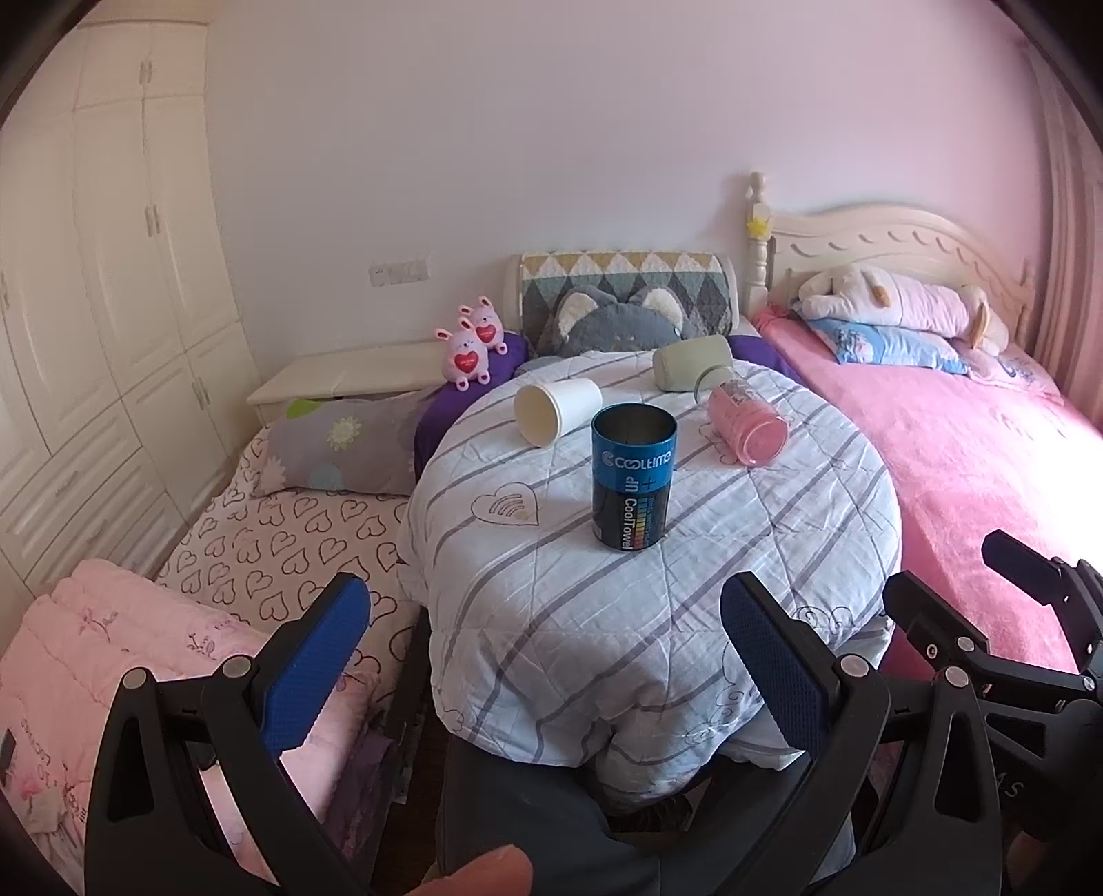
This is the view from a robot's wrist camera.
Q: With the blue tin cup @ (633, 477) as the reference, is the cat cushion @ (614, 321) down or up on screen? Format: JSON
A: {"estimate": "up"}
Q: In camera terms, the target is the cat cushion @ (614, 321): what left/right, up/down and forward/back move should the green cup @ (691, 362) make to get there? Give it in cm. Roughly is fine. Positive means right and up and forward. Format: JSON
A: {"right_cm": 0, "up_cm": 24, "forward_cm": 58}
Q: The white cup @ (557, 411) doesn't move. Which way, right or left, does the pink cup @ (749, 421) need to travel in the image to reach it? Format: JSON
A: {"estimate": "left"}
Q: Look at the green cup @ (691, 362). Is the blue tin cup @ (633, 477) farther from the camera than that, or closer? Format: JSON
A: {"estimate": "closer"}
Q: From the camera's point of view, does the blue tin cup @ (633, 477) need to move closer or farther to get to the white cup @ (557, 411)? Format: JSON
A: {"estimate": "farther"}
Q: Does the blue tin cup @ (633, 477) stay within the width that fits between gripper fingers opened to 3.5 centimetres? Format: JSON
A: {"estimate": false}
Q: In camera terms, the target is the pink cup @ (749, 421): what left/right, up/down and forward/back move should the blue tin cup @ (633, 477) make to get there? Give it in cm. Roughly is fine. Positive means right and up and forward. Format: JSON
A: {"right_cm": 15, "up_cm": 5, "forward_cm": 10}
